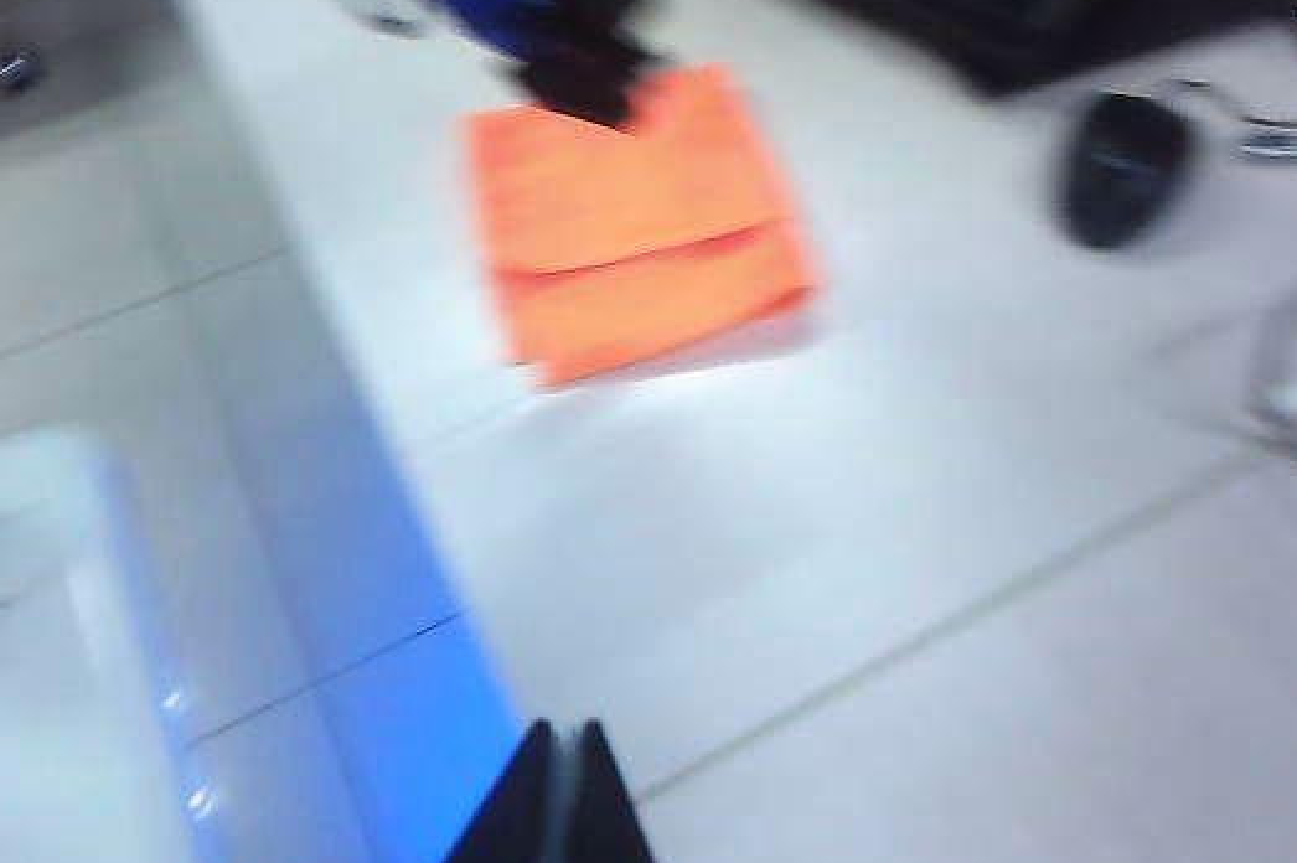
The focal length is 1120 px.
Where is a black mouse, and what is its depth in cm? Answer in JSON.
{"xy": [1132, 152], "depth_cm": 56.4}
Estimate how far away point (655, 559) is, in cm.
46.7
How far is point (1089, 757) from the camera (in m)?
0.416
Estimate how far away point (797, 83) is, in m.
0.652
